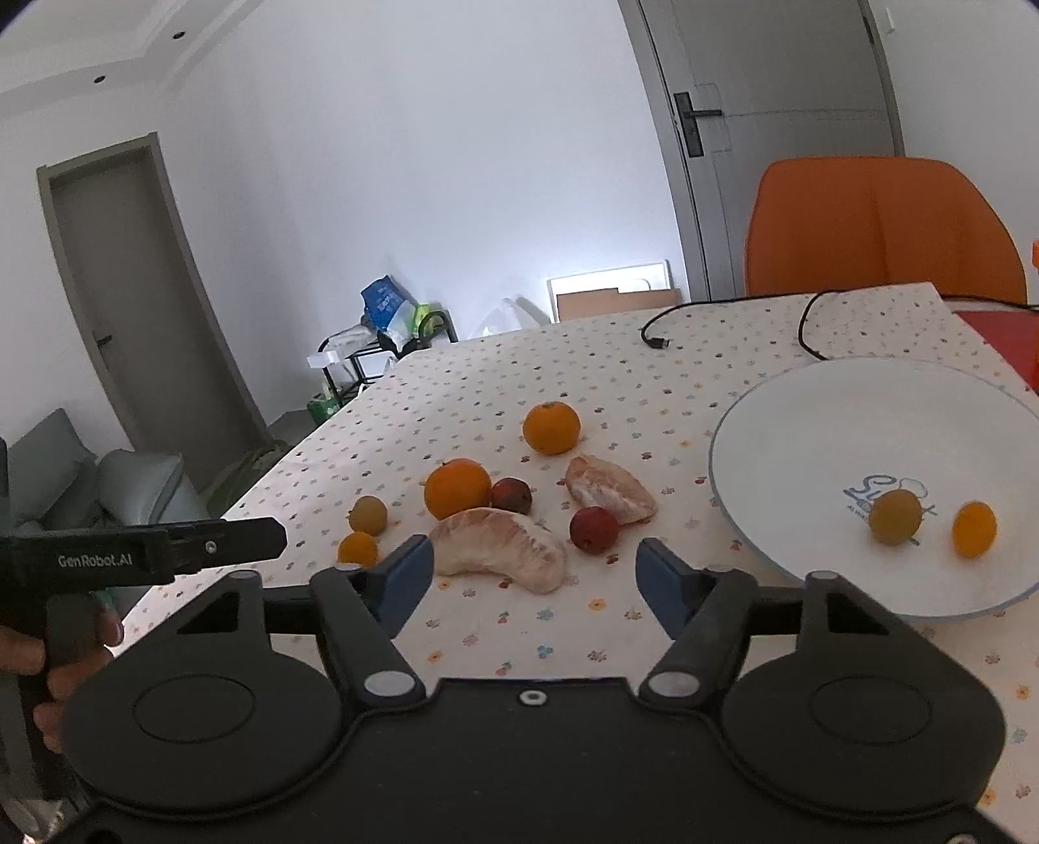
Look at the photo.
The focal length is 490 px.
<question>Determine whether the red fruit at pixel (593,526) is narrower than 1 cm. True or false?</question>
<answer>false</answer>
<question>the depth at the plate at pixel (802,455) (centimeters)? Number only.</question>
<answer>24.5</answer>
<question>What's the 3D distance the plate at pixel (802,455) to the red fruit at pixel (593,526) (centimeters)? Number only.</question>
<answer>12.7</answer>
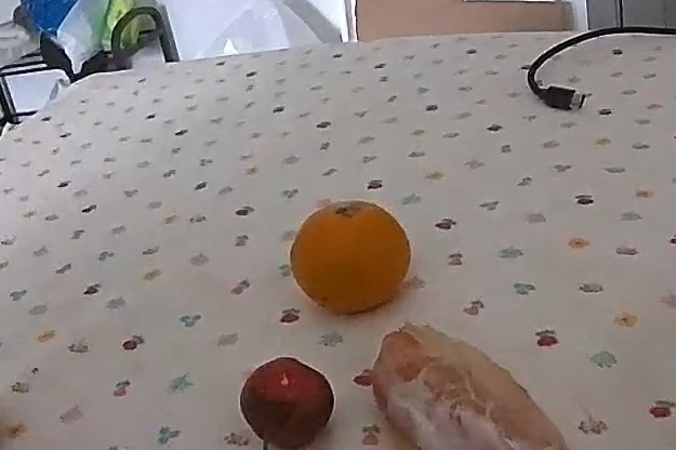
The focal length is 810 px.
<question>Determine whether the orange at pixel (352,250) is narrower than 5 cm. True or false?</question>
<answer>true</answer>
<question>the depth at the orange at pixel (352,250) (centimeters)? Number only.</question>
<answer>26.0</answer>
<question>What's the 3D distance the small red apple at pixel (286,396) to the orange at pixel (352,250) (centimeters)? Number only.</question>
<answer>6.4</answer>
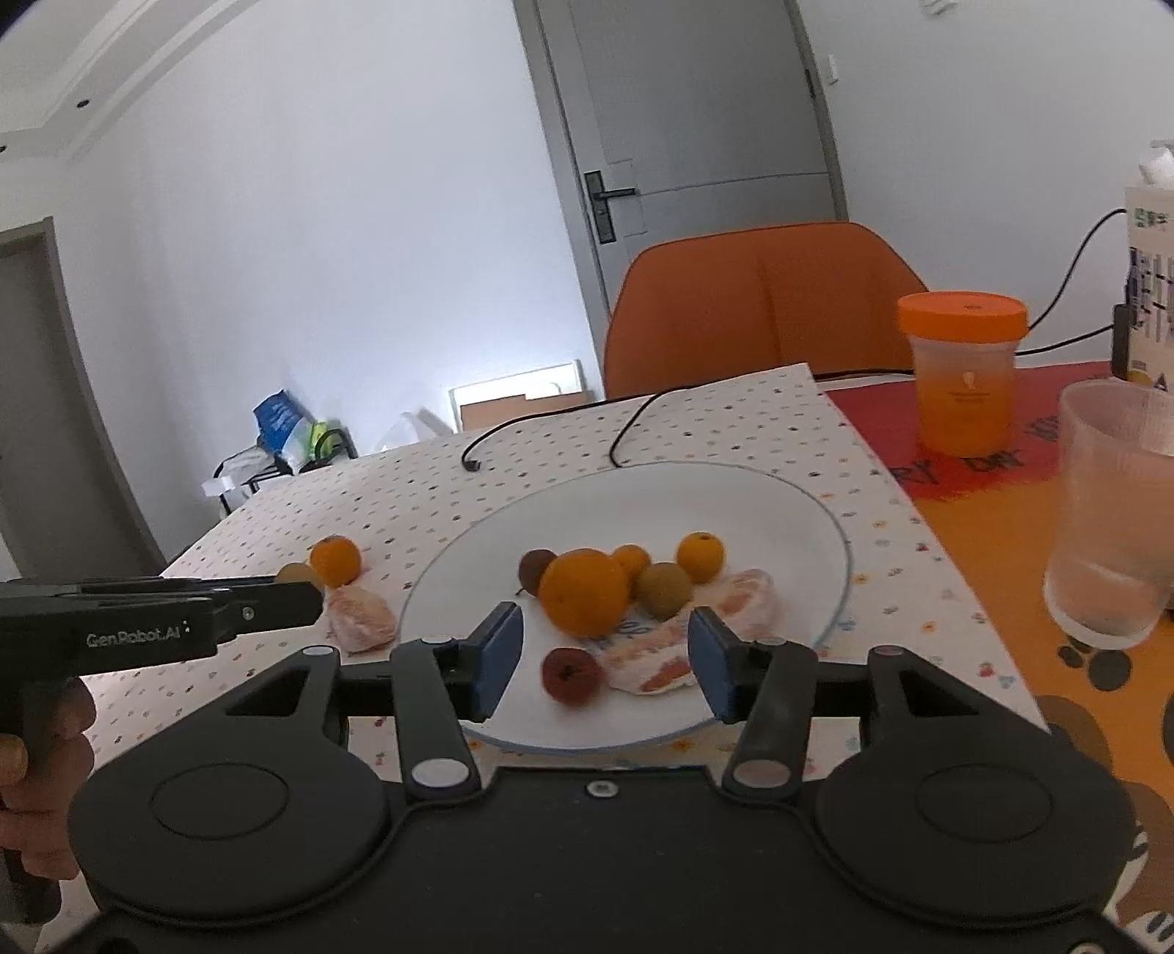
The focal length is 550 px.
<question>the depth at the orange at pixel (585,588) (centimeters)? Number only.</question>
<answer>24.1</answer>
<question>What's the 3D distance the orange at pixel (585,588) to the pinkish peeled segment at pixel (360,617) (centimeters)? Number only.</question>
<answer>14.3</answer>
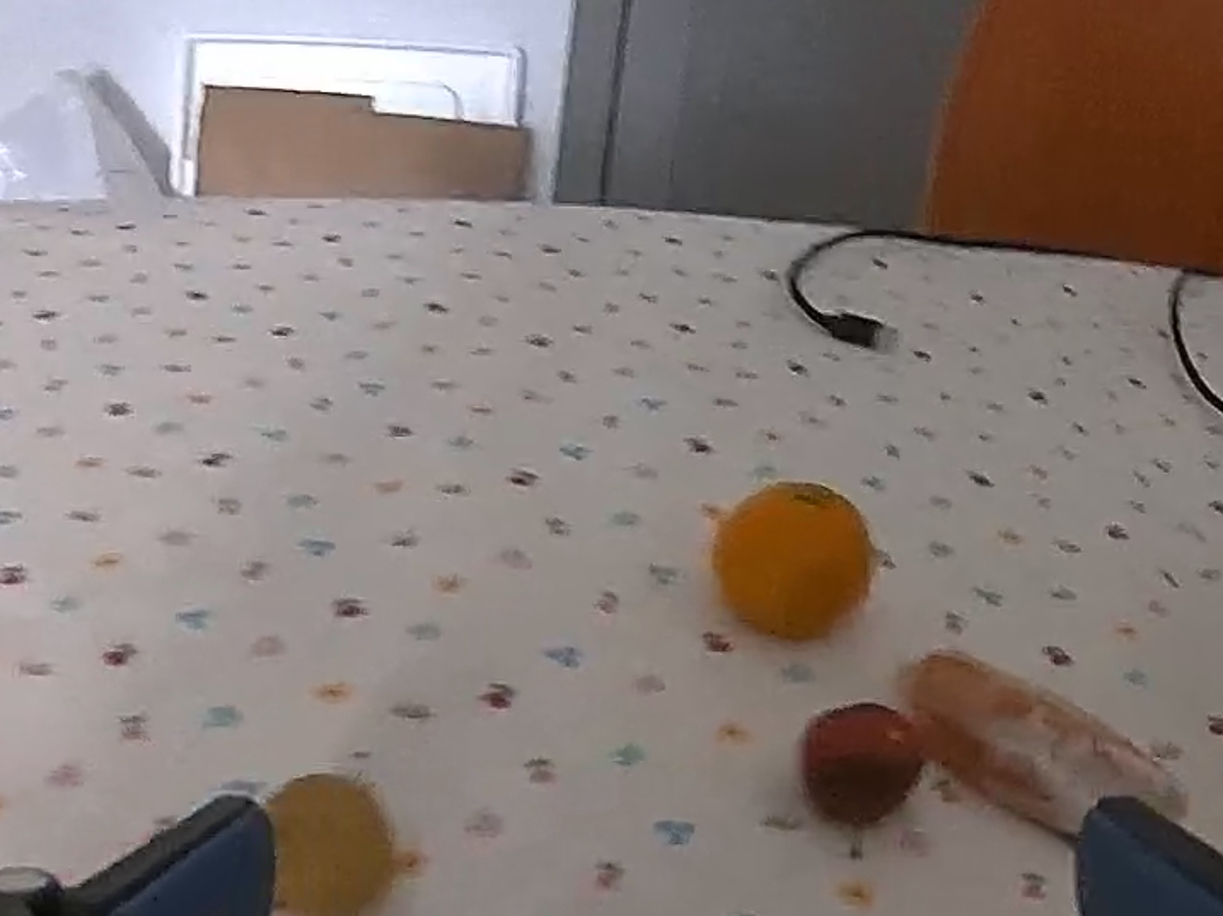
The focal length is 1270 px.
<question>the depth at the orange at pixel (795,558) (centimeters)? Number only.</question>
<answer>30.2</answer>
